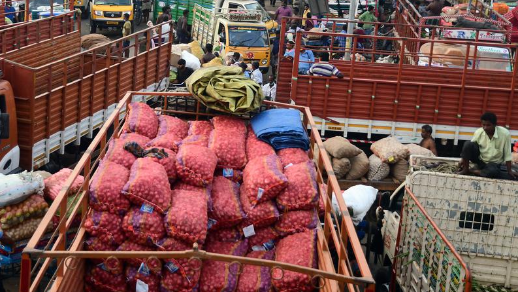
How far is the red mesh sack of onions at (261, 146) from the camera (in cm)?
689.1
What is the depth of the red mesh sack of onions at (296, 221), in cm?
607.4
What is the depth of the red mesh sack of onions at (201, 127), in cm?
738.9
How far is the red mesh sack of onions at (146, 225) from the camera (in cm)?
572.3
